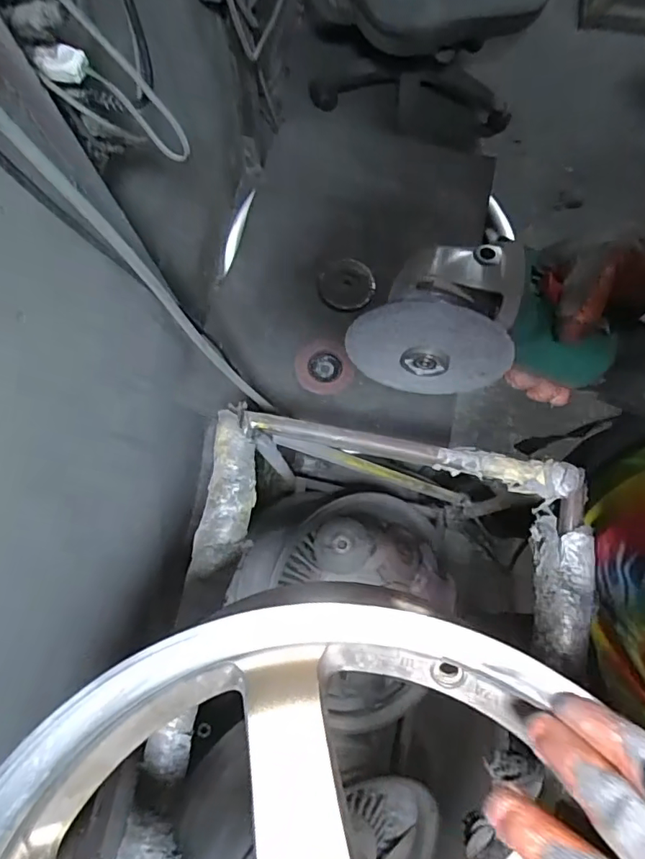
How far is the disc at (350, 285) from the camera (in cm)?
88.7
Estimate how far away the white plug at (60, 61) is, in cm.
47.1
